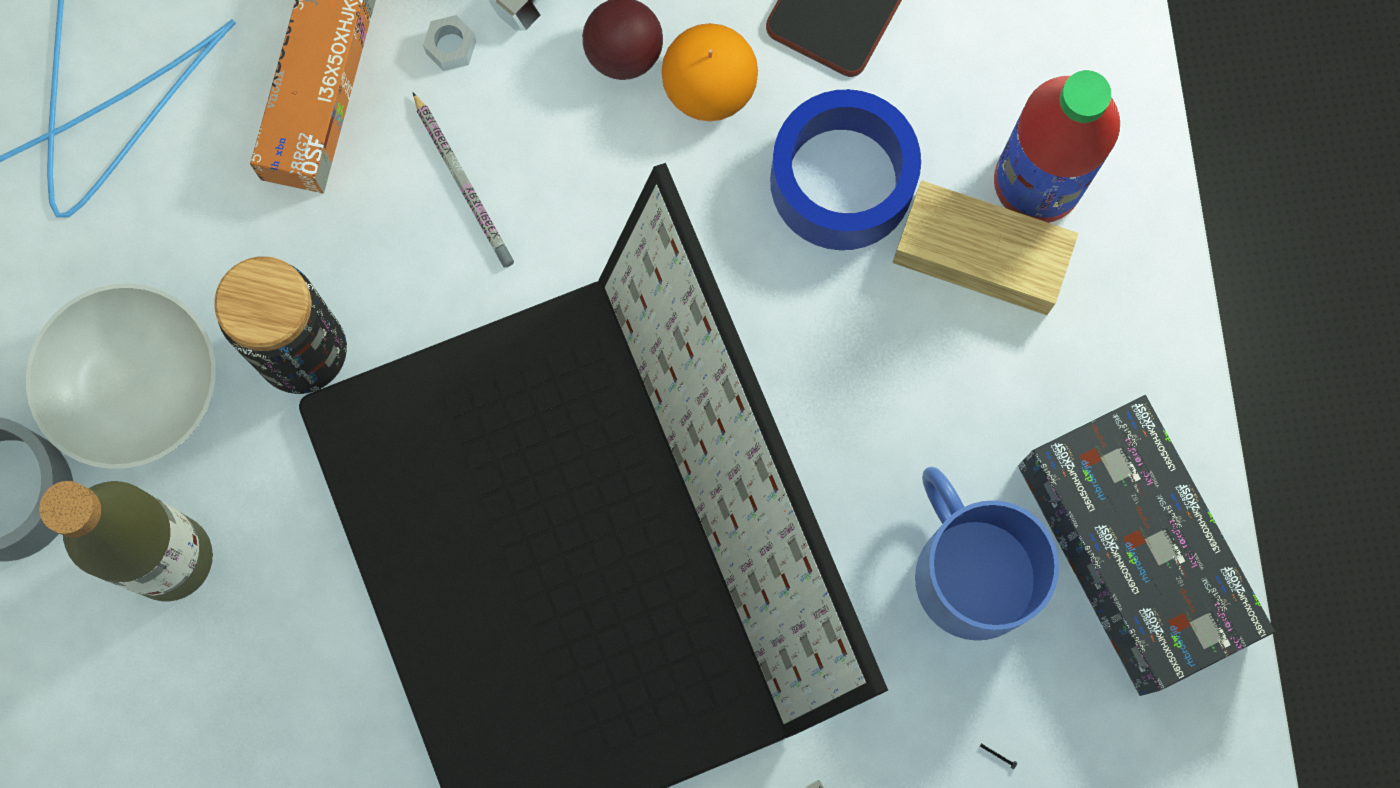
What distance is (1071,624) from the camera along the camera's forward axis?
136.8cm

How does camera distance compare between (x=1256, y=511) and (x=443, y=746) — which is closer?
(x=443, y=746)

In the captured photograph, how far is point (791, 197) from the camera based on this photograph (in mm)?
1377

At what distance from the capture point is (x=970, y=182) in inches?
56.32

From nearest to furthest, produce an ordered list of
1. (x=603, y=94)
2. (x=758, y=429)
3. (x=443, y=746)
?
(x=758, y=429) → (x=443, y=746) → (x=603, y=94)

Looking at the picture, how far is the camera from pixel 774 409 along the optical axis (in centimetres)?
139.7

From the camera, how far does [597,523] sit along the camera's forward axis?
1.367m

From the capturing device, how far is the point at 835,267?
1417mm

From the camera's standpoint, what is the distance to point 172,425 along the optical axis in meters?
1.383

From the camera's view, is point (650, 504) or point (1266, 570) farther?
point (1266, 570)

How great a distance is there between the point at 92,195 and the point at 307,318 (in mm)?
251

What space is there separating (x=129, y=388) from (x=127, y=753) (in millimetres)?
247

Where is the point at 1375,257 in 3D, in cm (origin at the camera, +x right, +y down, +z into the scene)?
(70.2, -14.2, 210.8)

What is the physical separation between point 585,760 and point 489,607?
0.394 ft

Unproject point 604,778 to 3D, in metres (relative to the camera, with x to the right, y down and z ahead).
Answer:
(-0.063, 0.253, 1.334)

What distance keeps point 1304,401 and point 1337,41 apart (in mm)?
395

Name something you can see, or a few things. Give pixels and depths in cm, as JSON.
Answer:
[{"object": "nut", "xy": [446, 29], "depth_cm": 144.1}, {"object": "bottle", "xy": [1057, 146], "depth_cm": 129.2}]

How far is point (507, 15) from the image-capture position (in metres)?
1.431
